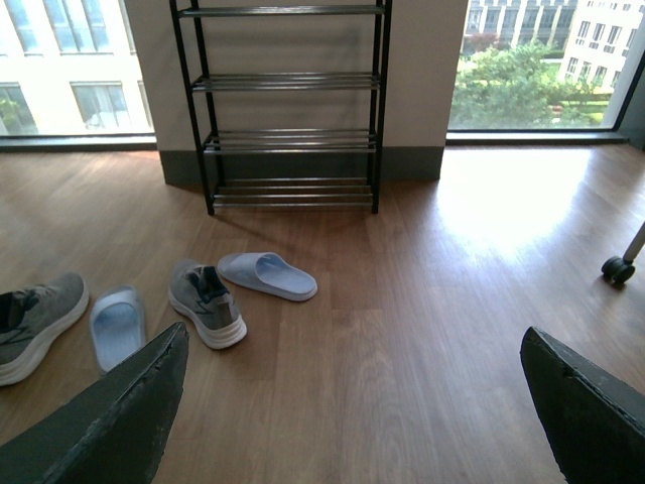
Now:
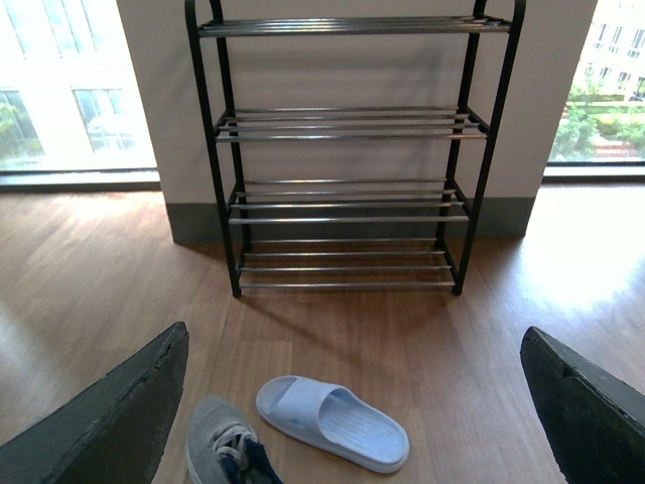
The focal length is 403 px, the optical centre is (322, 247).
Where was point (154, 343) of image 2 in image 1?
on the gripper
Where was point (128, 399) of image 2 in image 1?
on the gripper
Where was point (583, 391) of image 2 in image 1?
on the gripper
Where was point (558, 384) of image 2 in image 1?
on the gripper
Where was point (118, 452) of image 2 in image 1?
on the gripper
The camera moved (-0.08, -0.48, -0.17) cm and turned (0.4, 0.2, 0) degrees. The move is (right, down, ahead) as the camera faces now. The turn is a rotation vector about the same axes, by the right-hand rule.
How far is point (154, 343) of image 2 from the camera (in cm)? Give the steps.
Match in image 1: it moves with the camera, so can't triangulate
Depth ≈ 8.8 cm
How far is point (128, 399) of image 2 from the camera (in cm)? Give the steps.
Match in image 1: it moves with the camera, so can't triangulate
Depth ≈ 7.3 cm
